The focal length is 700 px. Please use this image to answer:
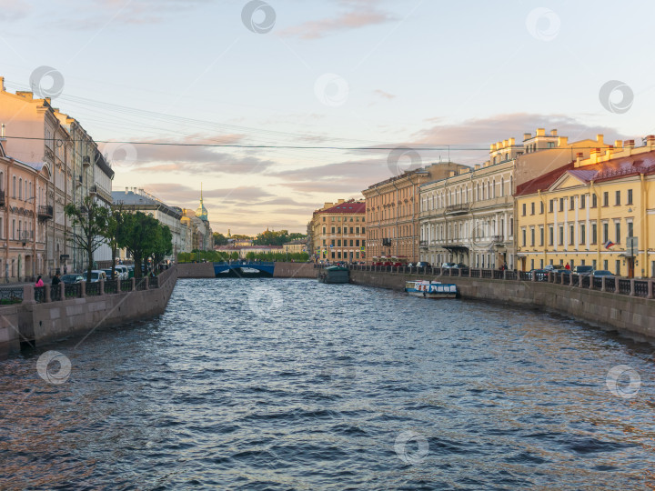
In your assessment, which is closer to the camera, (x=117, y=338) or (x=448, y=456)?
(x=448, y=456)

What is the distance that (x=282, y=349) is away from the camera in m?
30.5

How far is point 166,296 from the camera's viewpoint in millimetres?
54951

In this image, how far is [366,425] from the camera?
1716cm

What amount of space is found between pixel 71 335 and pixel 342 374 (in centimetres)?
1424

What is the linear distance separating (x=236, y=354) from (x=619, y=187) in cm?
3664

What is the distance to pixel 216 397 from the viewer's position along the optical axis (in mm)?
20160

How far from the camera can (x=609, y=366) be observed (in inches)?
983

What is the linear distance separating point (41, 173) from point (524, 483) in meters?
53.4

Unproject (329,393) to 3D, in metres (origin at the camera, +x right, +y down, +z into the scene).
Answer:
(0.07, 4.36, 20.80)

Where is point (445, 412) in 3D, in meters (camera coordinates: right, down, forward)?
(3.07, 4.36, 18.44)

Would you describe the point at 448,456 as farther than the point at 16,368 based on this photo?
No

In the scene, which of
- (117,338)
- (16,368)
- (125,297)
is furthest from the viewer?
(125,297)

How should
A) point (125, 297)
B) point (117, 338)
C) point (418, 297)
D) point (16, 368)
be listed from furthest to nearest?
point (418, 297) > point (125, 297) > point (117, 338) > point (16, 368)

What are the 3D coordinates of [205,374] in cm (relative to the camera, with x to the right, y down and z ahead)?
(-420, 442, 2413)

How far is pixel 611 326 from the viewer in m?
34.6

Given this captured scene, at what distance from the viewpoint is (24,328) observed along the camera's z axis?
27.7 metres

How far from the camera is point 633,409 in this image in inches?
729

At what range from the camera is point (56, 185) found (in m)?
67.1

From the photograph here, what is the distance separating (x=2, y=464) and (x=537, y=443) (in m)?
11.2

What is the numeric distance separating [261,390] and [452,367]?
7.71 metres

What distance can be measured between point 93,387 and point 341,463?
10101mm

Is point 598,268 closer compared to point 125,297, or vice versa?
point 125,297
